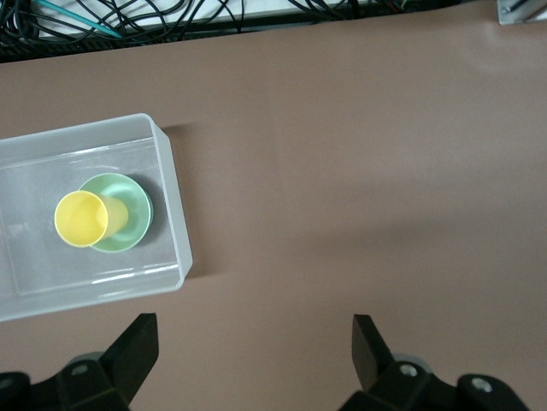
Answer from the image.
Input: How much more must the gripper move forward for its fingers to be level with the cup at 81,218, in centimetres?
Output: Close to 32.9cm.
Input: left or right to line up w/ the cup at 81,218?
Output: For the cup at 81,218, it's left.
